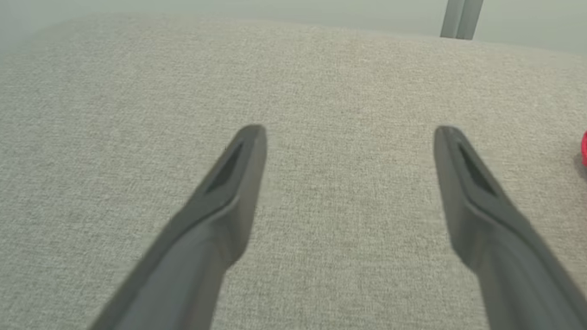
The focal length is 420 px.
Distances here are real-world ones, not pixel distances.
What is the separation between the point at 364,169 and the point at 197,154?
111mm

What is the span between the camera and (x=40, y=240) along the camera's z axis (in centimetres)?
24.0

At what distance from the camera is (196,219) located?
79 mm

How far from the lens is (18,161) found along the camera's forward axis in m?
0.28

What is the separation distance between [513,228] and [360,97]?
0.28 m

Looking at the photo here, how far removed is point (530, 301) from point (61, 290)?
0.718 feet

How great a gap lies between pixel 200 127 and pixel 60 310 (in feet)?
0.46

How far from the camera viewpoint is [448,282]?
219 mm

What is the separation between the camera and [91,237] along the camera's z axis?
9.49 inches

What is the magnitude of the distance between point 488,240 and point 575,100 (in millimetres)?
354

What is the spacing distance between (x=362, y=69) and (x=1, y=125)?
28.7 centimetres

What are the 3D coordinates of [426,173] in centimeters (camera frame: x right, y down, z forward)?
(8.9, 0.5, 27.4)

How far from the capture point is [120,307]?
0.07m

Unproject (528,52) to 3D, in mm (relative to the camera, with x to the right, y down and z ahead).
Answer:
(272, -129, 450)

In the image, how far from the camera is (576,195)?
0.26 metres

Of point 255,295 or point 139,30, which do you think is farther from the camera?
point 139,30

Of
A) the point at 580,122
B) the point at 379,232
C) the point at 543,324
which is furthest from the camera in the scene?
the point at 580,122

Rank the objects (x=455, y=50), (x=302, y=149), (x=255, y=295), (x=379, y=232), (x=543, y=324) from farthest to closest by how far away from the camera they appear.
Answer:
(x=455, y=50), (x=302, y=149), (x=379, y=232), (x=255, y=295), (x=543, y=324)

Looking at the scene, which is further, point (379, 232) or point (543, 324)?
point (379, 232)

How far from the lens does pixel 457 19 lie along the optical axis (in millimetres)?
754

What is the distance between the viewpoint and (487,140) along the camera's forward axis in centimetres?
29.9

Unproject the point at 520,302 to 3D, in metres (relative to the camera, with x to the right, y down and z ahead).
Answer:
(0.035, 0.022, 0.065)

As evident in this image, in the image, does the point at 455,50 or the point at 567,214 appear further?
the point at 455,50
